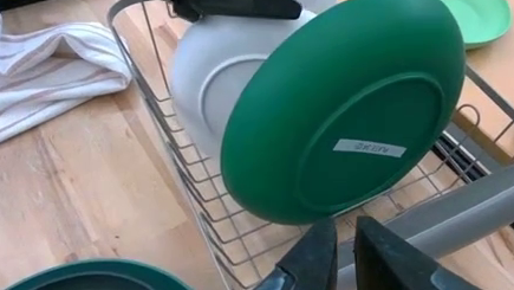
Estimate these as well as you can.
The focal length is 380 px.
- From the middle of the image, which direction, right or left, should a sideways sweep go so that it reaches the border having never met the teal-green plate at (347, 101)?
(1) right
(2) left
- (2) left
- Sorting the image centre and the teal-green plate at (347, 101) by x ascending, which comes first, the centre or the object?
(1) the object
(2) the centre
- (2) the centre
